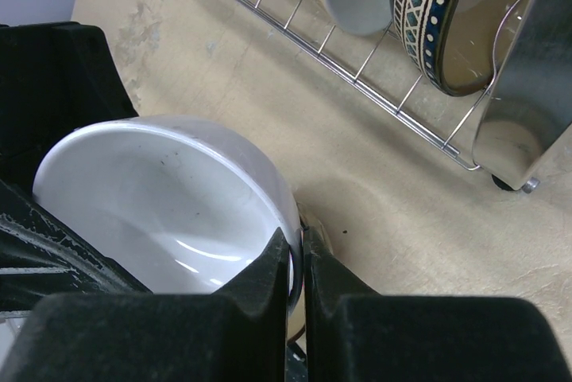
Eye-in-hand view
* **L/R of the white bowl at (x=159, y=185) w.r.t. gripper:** left
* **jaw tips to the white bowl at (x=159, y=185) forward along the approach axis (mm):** 23
